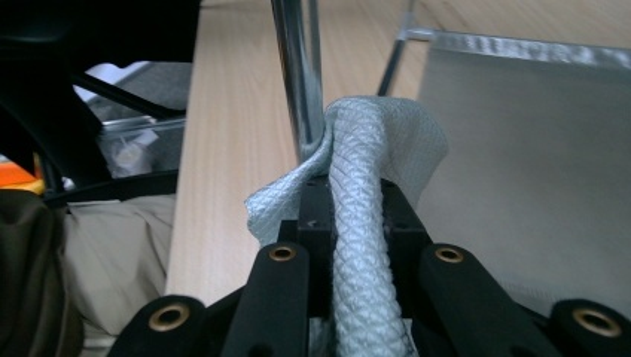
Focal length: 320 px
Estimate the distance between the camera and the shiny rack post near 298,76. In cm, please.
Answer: It's roughly 9.5 centimeters from the lens.
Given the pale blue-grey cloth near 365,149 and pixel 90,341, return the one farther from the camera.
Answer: It's pixel 90,341.
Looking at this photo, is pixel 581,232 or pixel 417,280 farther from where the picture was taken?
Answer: Pixel 581,232 lies farther out.
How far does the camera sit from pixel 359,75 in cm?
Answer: About 30.6 centimeters.
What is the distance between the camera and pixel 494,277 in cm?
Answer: 18.2 centimeters or so.
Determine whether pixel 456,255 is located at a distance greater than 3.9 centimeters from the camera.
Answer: Yes
